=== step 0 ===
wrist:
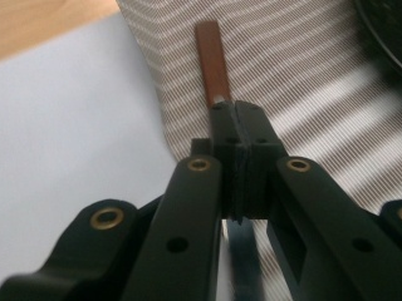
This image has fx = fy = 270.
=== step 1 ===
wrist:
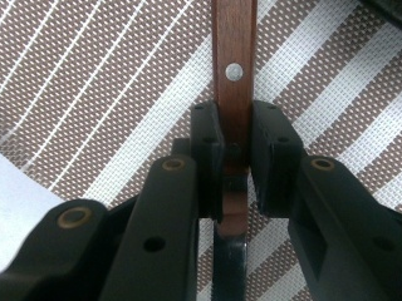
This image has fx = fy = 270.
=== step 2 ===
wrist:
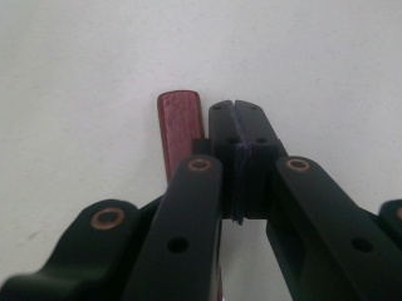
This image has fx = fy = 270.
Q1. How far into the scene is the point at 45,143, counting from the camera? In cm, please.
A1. ~10.0 centimetres

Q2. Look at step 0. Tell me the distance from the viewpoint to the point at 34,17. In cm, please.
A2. ~19.8 centimetres

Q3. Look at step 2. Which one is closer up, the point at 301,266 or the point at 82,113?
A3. the point at 301,266

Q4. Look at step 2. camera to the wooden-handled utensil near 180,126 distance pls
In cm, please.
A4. ~9.4 centimetres

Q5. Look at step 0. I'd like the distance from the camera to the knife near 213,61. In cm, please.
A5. ~16.3 centimetres

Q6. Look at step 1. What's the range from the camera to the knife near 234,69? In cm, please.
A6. ~8.7 centimetres

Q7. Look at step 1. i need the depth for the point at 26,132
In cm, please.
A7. ~11.4 centimetres

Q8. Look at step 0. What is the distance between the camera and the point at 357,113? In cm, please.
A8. ~15.0 centimetres

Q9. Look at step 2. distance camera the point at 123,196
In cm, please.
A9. ~10.0 centimetres

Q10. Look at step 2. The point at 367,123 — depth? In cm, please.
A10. ~11.3 centimetres

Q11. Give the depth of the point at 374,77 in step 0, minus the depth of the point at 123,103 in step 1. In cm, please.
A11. 5.1 centimetres

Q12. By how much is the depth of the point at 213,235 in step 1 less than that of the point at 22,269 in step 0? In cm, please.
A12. 2.4 centimetres

